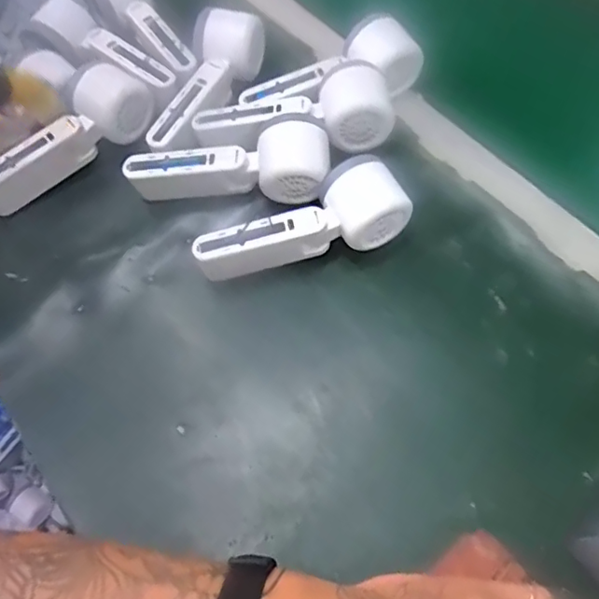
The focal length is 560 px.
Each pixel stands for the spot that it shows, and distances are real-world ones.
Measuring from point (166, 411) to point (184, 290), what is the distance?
0.313 ft

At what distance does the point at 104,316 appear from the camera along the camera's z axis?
425mm

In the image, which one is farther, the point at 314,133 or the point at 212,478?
the point at 314,133

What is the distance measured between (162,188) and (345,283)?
0.169 meters

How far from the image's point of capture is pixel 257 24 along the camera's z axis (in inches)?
19.66

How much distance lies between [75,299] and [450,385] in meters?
0.291

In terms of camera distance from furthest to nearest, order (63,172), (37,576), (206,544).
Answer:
(63,172) → (206,544) → (37,576)

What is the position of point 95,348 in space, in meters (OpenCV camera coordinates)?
(-0.153, 0.037, 0.416)

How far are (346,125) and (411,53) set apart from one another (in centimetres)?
10.3

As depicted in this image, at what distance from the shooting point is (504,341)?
1.337 ft

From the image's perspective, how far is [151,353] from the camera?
42.1cm

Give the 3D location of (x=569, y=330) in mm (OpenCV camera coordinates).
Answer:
(196, 23, 403)

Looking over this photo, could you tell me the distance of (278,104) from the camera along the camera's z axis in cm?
46.0

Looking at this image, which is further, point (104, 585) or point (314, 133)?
point (314, 133)

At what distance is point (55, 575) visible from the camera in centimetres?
28.7

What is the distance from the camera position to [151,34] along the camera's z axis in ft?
1.648

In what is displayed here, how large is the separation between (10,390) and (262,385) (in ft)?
0.592

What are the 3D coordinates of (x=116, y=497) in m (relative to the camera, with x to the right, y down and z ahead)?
(-0.127, 0.137, 0.384)

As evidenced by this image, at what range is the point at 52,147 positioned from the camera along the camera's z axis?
0.454 meters

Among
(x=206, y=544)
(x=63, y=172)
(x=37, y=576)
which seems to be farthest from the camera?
(x=63, y=172)

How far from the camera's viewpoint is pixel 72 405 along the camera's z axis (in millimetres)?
404

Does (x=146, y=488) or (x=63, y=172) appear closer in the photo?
(x=146, y=488)

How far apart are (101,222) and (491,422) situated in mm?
374
